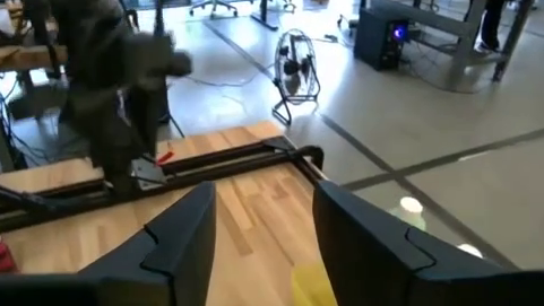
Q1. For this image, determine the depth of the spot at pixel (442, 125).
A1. 276.1 cm.

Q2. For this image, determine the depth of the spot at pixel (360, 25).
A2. 366.8 cm.

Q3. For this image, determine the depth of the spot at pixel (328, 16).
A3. 513.8 cm.

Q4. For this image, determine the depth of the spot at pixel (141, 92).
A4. 36.7 cm.

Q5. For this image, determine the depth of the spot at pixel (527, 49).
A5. 416.8 cm.

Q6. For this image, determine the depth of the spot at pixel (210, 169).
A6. 77.2 cm.

